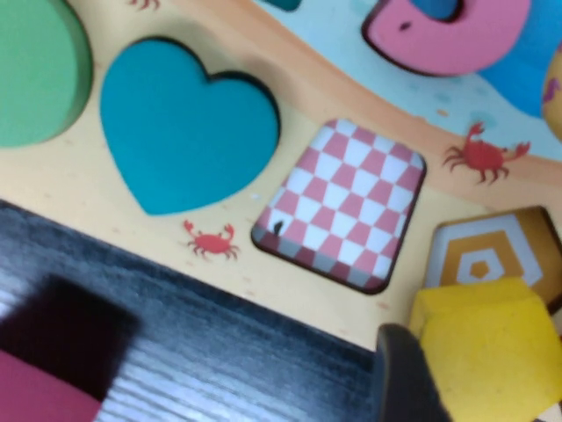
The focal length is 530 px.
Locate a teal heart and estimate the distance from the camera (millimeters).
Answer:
(180, 123), 102 millimeters

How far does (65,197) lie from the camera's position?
11.6 centimetres

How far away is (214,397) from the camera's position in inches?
5.40

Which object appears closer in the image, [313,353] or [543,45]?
[543,45]

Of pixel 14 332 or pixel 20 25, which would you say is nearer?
pixel 20 25

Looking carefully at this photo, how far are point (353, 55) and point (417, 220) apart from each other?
0.037 m

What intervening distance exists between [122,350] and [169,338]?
1.3cm

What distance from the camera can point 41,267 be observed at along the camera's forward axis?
0.412 feet

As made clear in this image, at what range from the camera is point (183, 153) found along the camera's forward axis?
10.4 centimetres

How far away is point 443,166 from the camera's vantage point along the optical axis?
0.106 meters

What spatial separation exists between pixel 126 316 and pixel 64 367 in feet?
0.077

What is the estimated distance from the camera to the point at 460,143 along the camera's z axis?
0.104 meters

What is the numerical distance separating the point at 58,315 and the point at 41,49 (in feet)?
0.210

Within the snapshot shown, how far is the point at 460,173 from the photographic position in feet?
0.350

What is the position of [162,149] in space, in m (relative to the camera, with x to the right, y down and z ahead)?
(-0.022, -0.013, 0.104)

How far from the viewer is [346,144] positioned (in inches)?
4.29

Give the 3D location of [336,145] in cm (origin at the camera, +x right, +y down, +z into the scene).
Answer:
(1.3, -1.5, 10.9)
